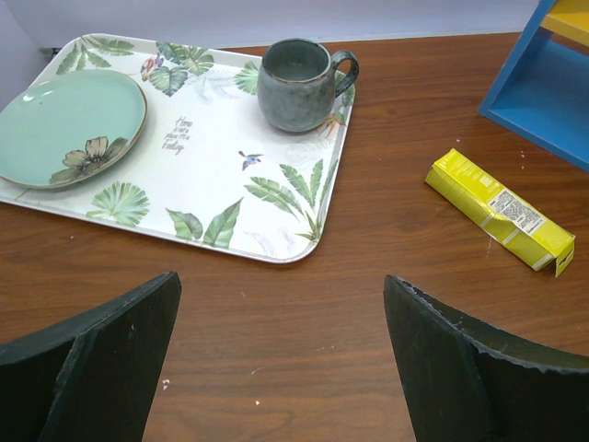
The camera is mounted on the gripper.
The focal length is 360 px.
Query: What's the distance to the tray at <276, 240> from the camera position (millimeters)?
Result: 397
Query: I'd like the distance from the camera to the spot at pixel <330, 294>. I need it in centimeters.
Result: 37
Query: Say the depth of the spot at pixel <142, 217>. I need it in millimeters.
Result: 409
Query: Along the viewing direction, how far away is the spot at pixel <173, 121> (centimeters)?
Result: 48
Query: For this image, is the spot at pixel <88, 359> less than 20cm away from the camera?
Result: Yes
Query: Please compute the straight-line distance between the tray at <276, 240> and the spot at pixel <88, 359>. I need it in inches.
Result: 12
